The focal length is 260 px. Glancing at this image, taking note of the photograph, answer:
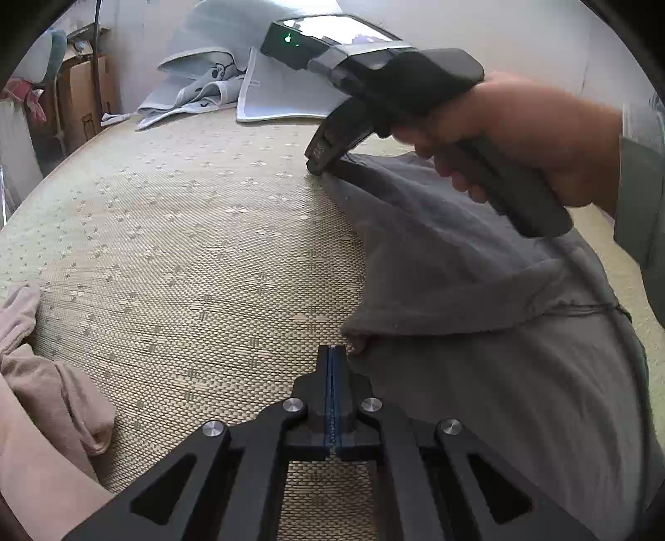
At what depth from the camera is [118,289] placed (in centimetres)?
14.5

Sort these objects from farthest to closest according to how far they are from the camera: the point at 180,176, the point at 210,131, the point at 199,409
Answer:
the point at 210,131 → the point at 180,176 → the point at 199,409

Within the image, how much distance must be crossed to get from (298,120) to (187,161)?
0.215 m

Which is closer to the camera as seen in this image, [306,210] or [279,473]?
[279,473]

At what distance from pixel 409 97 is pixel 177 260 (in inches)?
7.32

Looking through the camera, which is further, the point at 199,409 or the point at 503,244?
the point at 503,244

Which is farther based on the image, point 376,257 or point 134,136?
point 134,136

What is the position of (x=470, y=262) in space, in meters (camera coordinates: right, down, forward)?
(0.107, -0.018, 0.170)

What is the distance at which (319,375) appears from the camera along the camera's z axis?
3.71 inches

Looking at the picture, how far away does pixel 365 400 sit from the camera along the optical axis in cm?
8.1

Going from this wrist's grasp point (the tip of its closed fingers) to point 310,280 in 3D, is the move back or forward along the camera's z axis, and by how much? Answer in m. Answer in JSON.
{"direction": "forward", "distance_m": 0.038}

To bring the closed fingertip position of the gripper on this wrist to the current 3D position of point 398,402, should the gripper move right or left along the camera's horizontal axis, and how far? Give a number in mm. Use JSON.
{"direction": "right", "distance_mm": 37}

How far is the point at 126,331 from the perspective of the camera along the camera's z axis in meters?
0.127

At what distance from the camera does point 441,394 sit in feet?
0.399

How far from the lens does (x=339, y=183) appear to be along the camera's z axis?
219mm

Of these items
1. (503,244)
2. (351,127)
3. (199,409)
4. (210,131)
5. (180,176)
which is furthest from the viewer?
(210,131)

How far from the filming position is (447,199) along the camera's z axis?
0.236 meters

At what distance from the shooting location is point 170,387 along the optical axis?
11.4cm

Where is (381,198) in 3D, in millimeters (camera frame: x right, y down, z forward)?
(49, -80, 216)

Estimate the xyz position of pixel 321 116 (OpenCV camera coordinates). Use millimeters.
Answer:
(-10, -305, 384)

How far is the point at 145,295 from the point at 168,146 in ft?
0.976

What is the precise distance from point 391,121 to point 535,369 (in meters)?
0.194

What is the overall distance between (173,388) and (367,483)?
111 millimetres

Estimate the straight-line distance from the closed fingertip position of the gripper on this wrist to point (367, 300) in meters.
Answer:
0.037

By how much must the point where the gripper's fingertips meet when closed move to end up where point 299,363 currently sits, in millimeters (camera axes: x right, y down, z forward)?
(-15, 6, 3)

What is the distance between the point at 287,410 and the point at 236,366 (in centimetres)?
6.3

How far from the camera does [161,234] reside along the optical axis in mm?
182
